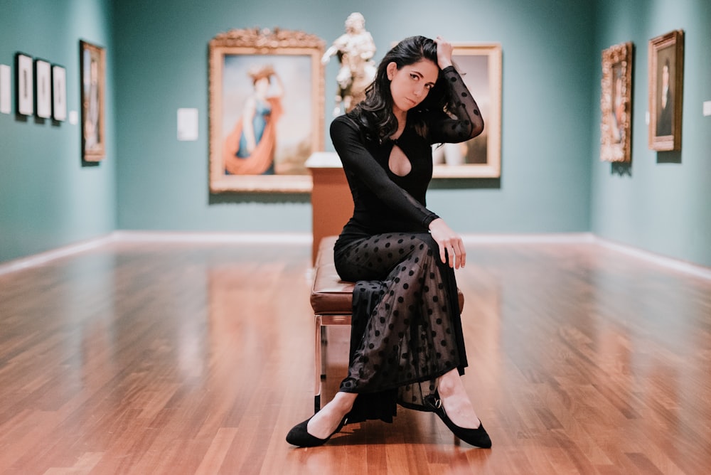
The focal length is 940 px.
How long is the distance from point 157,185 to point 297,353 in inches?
347

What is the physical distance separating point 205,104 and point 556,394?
10.1m

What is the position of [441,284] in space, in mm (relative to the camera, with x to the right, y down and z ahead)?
(350, 193, 3846)

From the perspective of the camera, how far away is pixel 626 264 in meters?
10.8

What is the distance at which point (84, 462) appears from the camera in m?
3.59

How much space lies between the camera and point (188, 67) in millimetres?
13883

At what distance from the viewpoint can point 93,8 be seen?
12.9m

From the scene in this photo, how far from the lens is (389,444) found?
3873 mm

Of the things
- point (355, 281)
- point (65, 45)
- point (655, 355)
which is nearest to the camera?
point (355, 281)

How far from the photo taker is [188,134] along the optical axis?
13969 millimetres

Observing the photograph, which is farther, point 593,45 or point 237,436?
point 593,45

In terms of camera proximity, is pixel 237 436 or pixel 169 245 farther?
pixel 169 245

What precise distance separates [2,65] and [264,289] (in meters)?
3.86

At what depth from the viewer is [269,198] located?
13945 mm

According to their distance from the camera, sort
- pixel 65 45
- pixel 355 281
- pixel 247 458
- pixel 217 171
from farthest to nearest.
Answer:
pixel 217 171 → pixel 65 45 → pixel 355 281 → pixel 247 458

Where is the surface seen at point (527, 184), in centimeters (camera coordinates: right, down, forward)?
(256, -79, 1405)

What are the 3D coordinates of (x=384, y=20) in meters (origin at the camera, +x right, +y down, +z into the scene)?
(0.42, -3.16, 13.74)

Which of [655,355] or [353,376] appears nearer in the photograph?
[353,376]

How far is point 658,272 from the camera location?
10039mm

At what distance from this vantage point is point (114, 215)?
14.0 m

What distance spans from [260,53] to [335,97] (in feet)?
4.16

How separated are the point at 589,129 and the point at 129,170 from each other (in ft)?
22.5

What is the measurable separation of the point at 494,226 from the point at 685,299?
6116 mm
